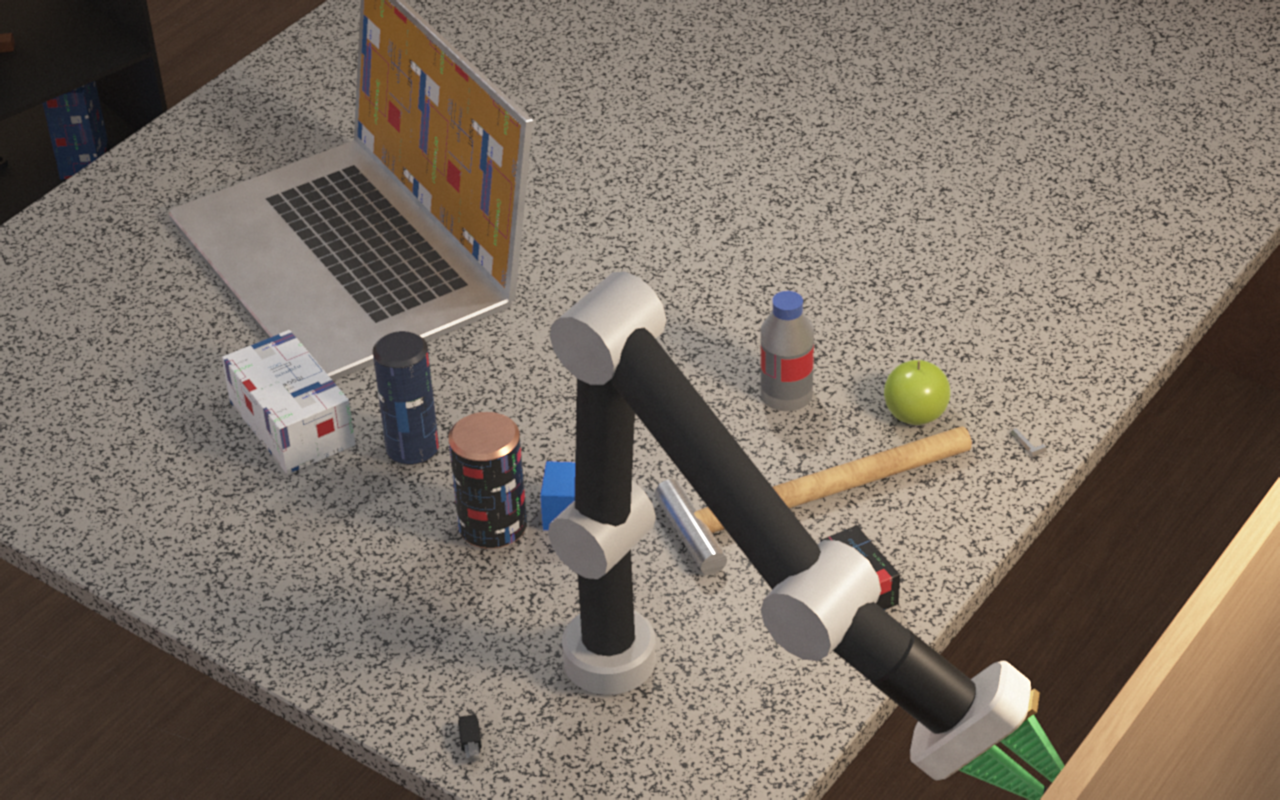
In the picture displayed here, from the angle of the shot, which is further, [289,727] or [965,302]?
[289,727]

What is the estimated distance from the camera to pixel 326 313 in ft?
8.406

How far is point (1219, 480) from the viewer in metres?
3.233

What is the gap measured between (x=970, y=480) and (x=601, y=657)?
1.429ft

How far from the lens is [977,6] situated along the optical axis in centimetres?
298.9

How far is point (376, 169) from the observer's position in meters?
2.753

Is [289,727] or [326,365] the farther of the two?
[289,727]

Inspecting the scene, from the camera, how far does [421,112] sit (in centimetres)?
263.4

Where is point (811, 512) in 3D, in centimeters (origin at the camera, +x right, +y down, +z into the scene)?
(16.4, 10.8, 233.2)

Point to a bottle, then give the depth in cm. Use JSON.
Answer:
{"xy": [787, 354], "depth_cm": 239.2}

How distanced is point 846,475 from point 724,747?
0.341 metres

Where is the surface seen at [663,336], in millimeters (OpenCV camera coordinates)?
(24, -66, 2536)

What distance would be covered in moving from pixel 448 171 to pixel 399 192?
122mm

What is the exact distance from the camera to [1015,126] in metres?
2.797

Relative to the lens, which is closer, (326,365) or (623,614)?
(623,614)

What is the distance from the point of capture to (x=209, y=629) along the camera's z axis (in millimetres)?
2241

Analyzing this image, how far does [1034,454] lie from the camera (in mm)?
2377

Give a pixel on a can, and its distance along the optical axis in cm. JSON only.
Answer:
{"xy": [406, 397], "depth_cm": 233.7}

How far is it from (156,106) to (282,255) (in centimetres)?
123.9
